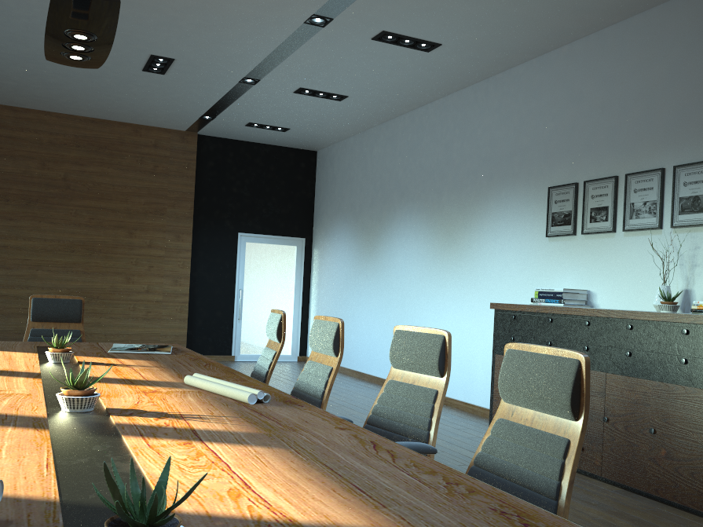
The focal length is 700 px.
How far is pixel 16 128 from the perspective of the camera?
1021 cm

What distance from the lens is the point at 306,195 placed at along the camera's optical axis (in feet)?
40.1

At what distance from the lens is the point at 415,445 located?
270cm

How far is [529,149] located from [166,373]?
476 centimetres

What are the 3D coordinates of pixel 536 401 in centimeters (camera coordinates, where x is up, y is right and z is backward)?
(-44, 58, -218)

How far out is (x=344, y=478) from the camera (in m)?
1.72

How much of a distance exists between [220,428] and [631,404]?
343 cm

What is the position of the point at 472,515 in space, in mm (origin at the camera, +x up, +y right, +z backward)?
(-542, 260, -1479)

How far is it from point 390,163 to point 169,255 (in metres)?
3.92

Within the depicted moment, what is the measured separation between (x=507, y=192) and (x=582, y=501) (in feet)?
12.1

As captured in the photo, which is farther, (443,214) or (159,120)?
(159,120)

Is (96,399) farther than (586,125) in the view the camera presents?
No

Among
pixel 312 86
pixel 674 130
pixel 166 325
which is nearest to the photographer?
pixel 674 130

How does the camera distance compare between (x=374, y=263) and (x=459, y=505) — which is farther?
(x=374, y=263)

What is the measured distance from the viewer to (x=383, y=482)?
67.1 inches

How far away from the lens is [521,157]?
716 cm

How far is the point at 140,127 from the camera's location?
36.0 feet

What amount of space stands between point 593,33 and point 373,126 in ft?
14.4

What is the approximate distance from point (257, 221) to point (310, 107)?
2.96m

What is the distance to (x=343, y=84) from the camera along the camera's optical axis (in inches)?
327

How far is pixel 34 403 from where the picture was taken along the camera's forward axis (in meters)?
2.54

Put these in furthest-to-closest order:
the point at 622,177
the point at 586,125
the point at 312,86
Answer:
1. the point at 312,86
2. the point at 586,125
3. the point at 622,177

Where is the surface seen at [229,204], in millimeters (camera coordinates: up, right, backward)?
(980, -2030, -11643)
